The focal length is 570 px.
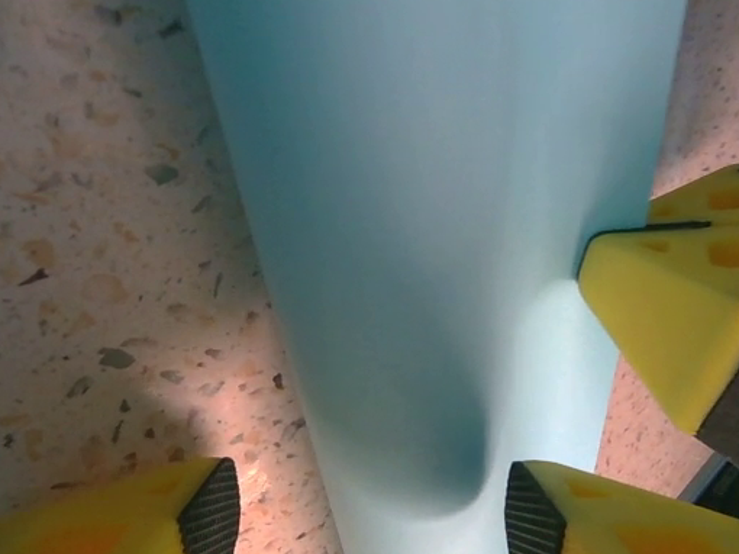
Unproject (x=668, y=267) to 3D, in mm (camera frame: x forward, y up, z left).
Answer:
(104, 2, -55)

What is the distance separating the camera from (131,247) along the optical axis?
0.243 feet

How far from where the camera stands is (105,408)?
0.079 meters

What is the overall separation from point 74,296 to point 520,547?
0.242ft

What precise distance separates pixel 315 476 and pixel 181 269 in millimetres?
56

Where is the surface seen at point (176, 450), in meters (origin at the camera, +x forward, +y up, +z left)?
(0.090, -0.028, 0.031)

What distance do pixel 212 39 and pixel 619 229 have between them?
9.2cm

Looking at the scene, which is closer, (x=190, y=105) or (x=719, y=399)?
(x=190, y=105)

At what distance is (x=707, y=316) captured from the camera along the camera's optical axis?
0.320ft

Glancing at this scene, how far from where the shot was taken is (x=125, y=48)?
66 millimetres

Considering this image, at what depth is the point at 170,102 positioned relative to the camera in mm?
71

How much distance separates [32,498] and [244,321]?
3.8 centimetres

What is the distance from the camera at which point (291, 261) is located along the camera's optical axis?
0.082 meters

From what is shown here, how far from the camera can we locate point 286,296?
86mm

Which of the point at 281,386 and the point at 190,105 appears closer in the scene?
the point at 190,105

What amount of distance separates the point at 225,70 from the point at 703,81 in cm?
15.7

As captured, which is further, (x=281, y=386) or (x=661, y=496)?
(x=281, y=386)

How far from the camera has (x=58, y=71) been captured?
0.204 feet

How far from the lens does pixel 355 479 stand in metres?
0.107

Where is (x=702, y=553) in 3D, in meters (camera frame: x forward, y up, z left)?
(0.063, -0.031, -0.038)
